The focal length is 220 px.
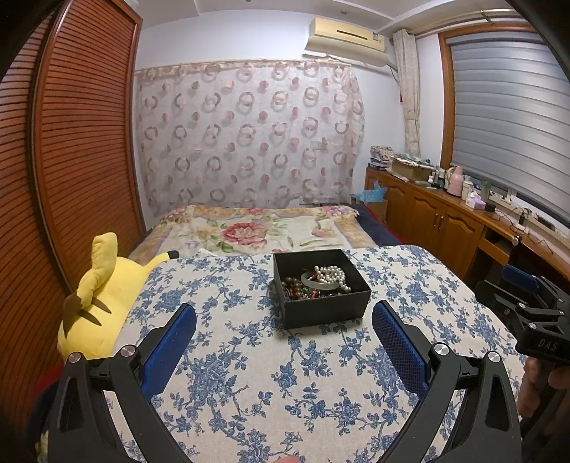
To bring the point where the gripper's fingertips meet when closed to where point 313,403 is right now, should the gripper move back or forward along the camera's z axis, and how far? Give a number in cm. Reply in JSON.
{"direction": "forward", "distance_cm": 6.8}

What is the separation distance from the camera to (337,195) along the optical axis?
7.543 feet

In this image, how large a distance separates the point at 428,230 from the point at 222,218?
59.70 inches

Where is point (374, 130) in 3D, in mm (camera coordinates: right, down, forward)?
(988, -1237, 2055)

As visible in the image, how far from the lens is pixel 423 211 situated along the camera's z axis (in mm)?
1481

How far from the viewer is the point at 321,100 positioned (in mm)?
1833

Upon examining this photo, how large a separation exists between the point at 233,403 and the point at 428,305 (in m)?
0.361

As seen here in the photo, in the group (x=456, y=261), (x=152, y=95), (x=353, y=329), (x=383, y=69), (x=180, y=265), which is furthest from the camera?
(x=383, y=69)

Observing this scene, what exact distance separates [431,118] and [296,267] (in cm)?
224.1

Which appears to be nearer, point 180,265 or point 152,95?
point 180,265

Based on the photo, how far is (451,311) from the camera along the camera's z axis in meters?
0.311

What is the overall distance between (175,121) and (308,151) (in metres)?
1.366

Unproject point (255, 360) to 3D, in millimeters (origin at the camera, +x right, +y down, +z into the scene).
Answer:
(-37, 154, 253)

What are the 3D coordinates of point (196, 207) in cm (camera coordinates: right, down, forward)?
(-61.9, -24.6, 142.9)

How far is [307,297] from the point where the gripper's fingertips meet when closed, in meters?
0.232

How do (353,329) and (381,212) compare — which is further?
(381,212)

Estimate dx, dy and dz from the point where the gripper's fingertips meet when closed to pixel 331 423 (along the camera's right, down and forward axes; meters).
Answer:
(0.051, 0.162, 0.043)

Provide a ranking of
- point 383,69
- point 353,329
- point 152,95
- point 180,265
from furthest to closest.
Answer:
point 383,69, point 152,95, point 180,265, point 353,329

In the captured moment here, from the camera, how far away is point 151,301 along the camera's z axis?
0.335 m

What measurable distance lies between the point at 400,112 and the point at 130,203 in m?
2.748

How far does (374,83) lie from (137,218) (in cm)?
256.9

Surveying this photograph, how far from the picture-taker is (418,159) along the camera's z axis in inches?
65.16

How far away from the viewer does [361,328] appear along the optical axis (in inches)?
11.88

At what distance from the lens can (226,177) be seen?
80.54 inches

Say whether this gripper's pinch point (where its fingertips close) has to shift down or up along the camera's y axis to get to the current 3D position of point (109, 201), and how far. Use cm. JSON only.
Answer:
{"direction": "up", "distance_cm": 23.6}

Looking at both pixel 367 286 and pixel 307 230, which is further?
pixel 307 230

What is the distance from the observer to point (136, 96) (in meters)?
1.438
